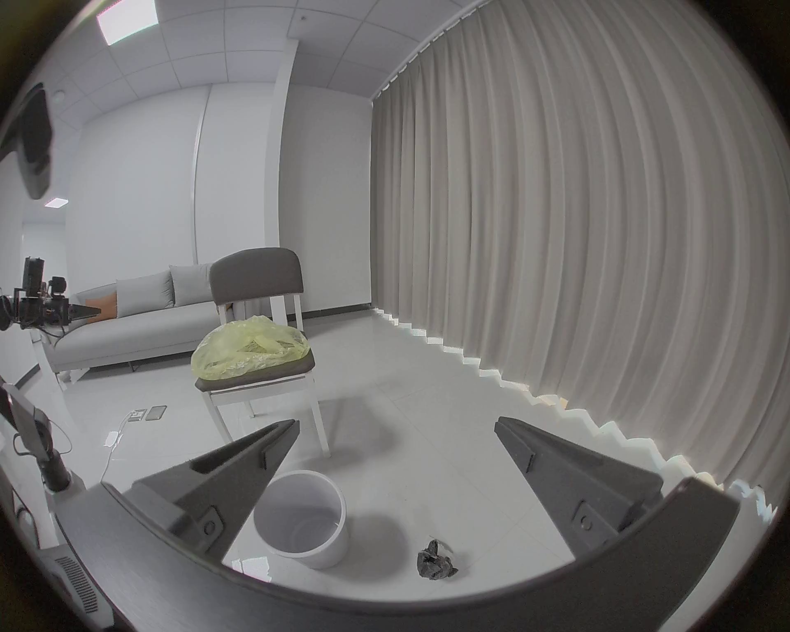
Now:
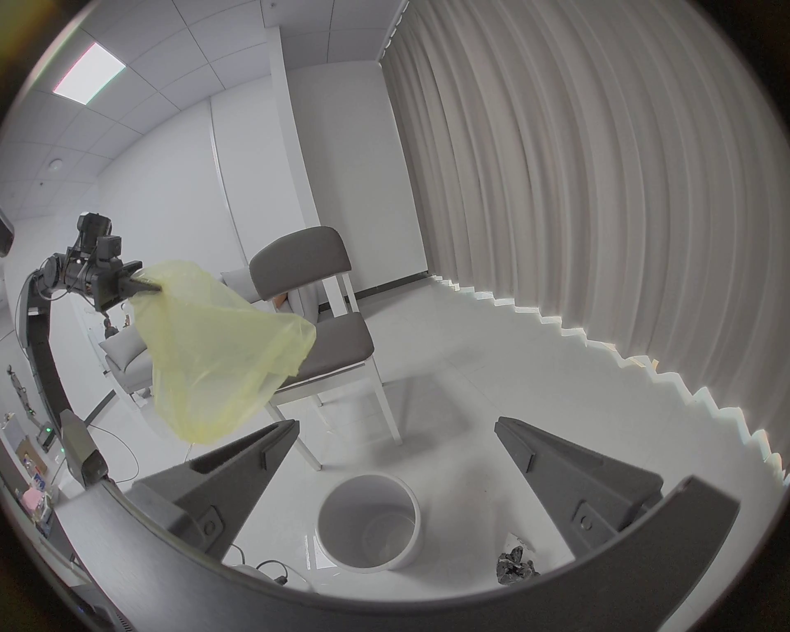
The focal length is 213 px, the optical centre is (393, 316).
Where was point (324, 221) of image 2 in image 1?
[285, 241]
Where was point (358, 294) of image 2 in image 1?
[303, 314]
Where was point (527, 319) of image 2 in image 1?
[451, 358]
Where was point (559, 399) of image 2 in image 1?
[473, 426]
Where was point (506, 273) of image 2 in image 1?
[439, 315]
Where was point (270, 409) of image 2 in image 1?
[211, 409]
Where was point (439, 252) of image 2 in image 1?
[384, 287]
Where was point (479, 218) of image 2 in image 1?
[424, 264]
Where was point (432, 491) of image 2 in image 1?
[356, 498]
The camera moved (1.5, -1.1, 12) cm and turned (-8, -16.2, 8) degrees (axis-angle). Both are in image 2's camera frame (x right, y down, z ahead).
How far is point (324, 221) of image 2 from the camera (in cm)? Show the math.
Match in image 1: (285, 241)
Lens distortion: too large to triangulate
Estimated depth ≈ 212.2 cm
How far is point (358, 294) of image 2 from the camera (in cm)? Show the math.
Match in image 1: (303, 314)
Lens distortion: small
Corrected for the turn = (303, 314) rotated by (8, 16.2, -8) degrees = (366, 293)
Shift in x = 366 - 358 = 8 px, too small to triangulate
Estimated depth ≈ 249.8 cm
